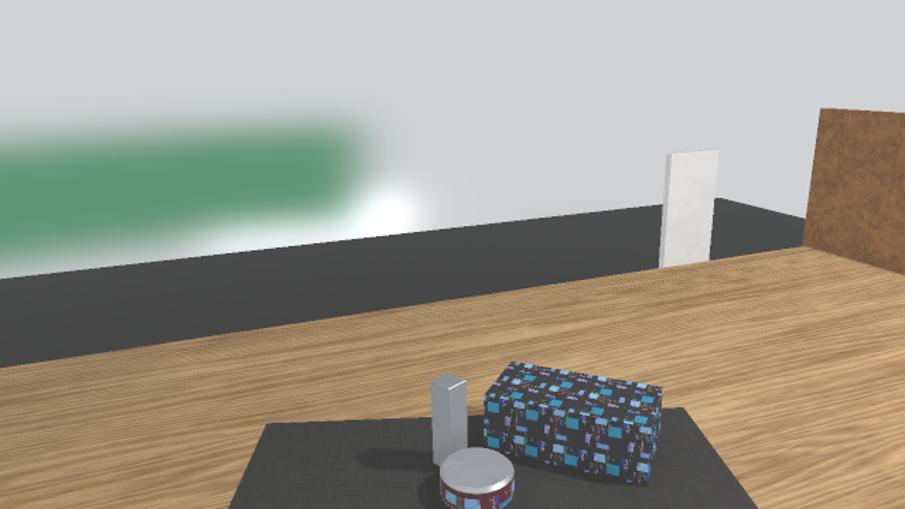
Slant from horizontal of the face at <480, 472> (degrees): 0
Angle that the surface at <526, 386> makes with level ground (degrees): 0
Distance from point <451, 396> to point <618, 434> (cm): 19.8
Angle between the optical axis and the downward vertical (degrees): 74
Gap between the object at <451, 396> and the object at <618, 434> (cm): 3.7
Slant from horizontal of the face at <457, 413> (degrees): 90
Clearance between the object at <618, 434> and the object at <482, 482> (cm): 4.4
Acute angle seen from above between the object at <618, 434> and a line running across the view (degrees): 24
